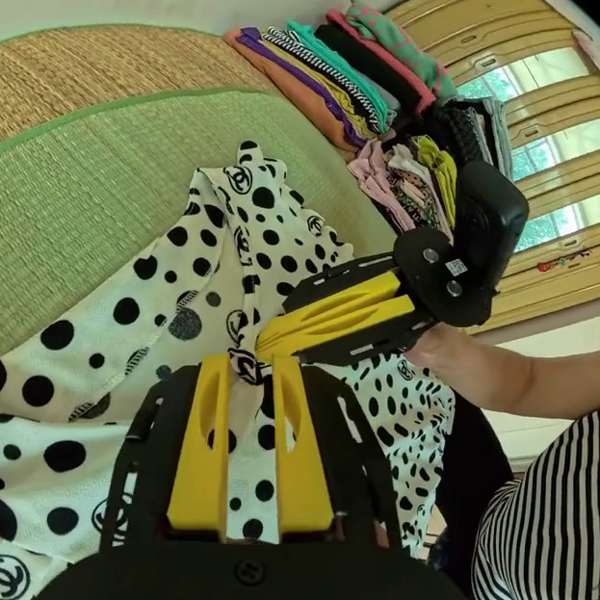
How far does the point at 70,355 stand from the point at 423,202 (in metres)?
0.774

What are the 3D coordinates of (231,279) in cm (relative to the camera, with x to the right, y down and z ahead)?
(-6.3, -2.0, 25.1)

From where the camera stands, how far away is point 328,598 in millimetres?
31

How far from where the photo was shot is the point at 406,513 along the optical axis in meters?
0.296

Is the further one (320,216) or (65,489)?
(320,216)

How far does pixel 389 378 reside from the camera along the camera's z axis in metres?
0.400

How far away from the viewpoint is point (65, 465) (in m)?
0.094

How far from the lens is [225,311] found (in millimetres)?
233

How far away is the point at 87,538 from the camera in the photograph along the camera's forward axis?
8.1 cm

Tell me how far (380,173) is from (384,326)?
2.152 feet

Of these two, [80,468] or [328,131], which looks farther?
[328,131]

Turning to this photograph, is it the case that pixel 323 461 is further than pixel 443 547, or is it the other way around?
pixel 443 547

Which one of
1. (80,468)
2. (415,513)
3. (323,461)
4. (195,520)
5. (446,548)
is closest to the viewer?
(195,520)

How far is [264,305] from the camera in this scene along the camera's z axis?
259 mm

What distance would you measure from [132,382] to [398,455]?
376mm

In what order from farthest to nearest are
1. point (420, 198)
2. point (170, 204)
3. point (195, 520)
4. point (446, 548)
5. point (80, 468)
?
1. point (420, 198)
2. point (446, 548)
3. point (170, 204)
4. point (80, 468)
5. point (195, 520)

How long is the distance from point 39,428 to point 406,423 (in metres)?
0.457

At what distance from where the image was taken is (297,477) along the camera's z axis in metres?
0.064

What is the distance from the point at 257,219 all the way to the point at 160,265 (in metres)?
0.137

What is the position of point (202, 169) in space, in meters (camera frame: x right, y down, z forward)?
(-0.093, -0.140, 0.257)

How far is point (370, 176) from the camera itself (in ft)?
2.152

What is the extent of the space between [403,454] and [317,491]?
383 millimetres

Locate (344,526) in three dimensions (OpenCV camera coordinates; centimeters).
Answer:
(1.4, 5.5, 5.2)
